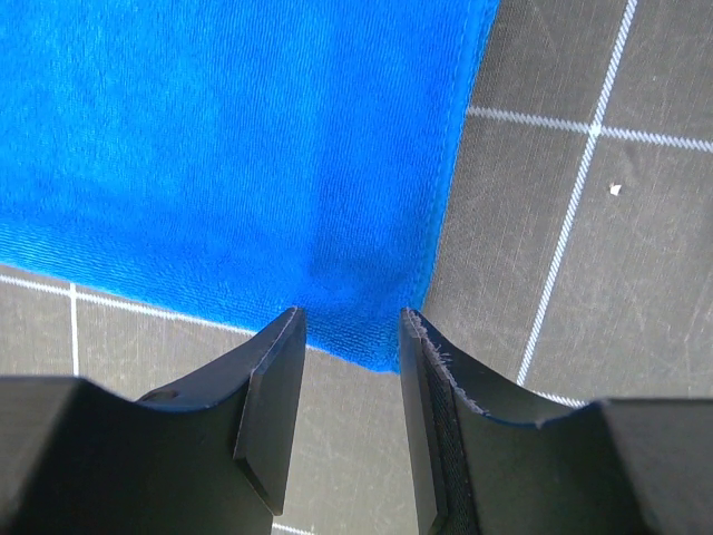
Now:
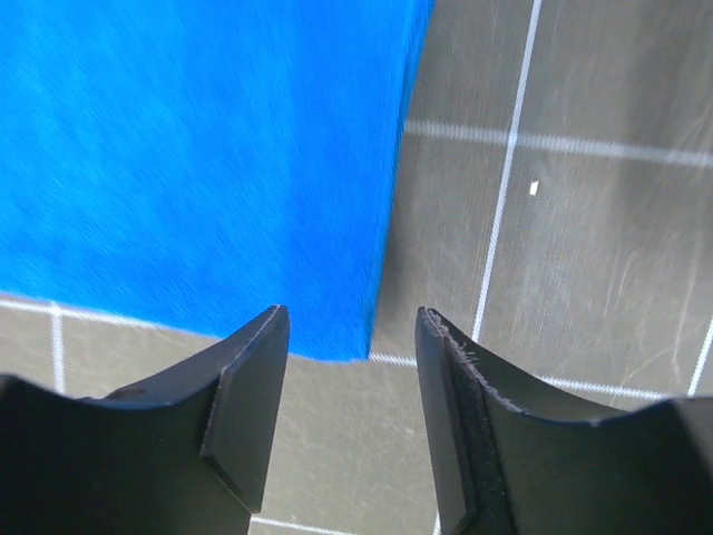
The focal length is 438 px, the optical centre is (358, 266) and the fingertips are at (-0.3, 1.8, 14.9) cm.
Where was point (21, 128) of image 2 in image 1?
[35, 90]
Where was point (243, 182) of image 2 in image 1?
[278, 162]
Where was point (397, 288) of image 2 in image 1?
[443, 294]
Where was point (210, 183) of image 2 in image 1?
[240, 161]
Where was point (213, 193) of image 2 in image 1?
[243, 173]
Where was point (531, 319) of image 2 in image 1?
[597, 340]
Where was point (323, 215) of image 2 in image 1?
[368, 205]
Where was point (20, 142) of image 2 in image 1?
[35, 106]
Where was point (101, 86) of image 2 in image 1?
[123, 46]
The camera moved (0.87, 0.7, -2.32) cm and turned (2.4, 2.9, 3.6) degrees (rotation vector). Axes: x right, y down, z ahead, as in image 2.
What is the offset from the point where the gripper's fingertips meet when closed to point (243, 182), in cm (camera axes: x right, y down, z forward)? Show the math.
Match in image 1: (278, 162)
Lens distortion: small
Corrected for the turn = (278, 162) rotated by (-2.4, -2.9, -3.6) degrees = (250, 186)
Parallax in x = 250 - 243 = 7 px, too small to triangulate
Depth ≈ 18.6 cm
Right of the camera = (x - centre x) × depth / focal length = (243 - 358) × 18.6 / 438 = -4.9 cm
Down from the camera = (y - centre y) × depth / focal length = (182 - 266) × 18.6 / 438 = -3.6 cm
From the fingertips = (right, down, depth) - fingertips = (-4.9, -3.6, 18.6) - (-0.3, 1.8, 14.9) = (-4.6, -5.4, 3.7) cm
Between the fingers? no
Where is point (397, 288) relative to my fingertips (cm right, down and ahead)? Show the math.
Match in image 1: (443, 294)
Lens distortion: small
Corrected for the turn = (443, 294) rotated by (-2.4, -2.9, -3.6) degrees = (423, 307)
Parallax in x = 423 - 397 = 26 px
Pixels from centre = 423 - 358 = 65 px
Depth = (focal length × move right - pixels from centre × move ahead) / parallax = (438 × 0.87 - 65 × (-2.32)) / 26 = (381.06 - (-150.8)) / 26 = 531.86 / 26 = 20.5 cm
Right of the camera = (x - centre x) × depth / focal length = (397 - 358) × 20.5 / 438 = 1.8 cm
Down from the camera = (y - centre y) × depth / focal length = (288 - 266) × 20.5 / 438 = 1.0 cm
From the fingertips = (right, down, depth) - fingertips = (1.8, 1.0, 20.5) - (-0.3, 1.8, 14.9) = (2.1, -0.8, 5.6) cm
Between the fingers? no
